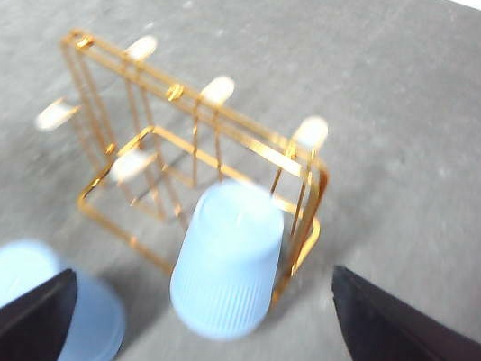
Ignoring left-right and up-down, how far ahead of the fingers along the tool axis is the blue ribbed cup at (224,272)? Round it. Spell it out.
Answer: eleven centimetres
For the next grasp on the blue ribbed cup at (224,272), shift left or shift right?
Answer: right
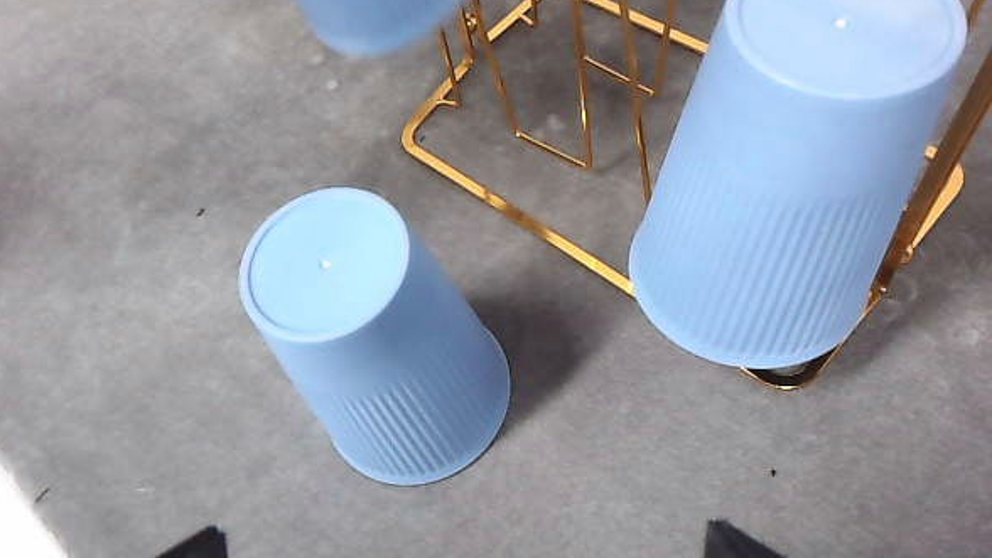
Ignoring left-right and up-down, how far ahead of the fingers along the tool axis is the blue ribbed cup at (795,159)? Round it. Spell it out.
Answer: nine centimetres
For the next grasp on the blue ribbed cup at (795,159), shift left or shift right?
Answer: right
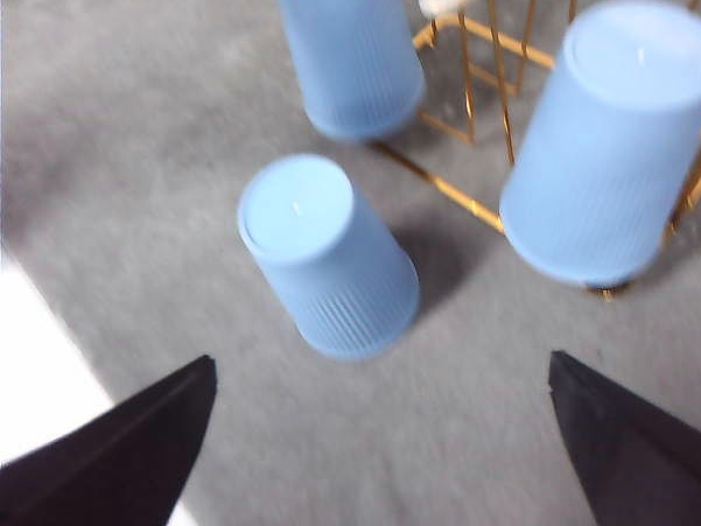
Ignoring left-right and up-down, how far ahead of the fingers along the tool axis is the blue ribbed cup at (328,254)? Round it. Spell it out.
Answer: eleven centimetres
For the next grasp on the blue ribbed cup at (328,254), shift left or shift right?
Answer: left
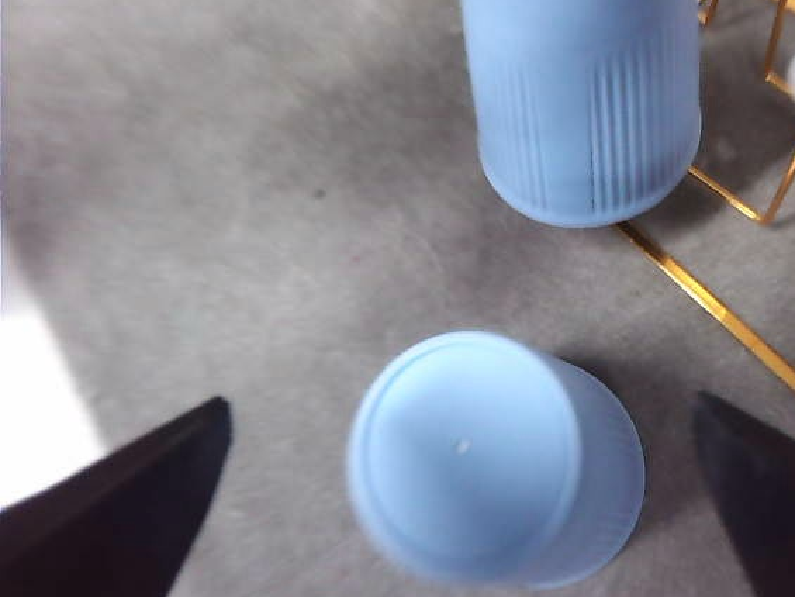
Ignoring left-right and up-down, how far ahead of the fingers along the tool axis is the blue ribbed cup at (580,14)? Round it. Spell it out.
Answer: six centimetres
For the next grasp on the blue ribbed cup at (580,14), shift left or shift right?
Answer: right
